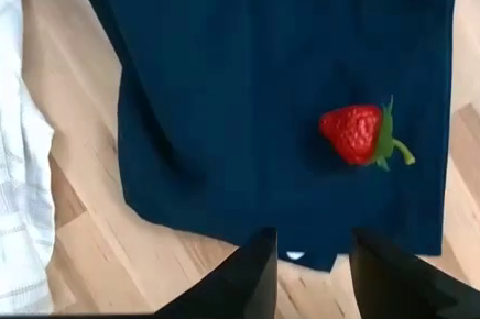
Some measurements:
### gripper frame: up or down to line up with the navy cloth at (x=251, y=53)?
Up

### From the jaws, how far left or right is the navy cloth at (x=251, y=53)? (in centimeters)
Left: 3 cm

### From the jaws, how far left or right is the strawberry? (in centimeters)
Right: 3 cm

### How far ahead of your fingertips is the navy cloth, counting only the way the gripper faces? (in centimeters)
12 cm

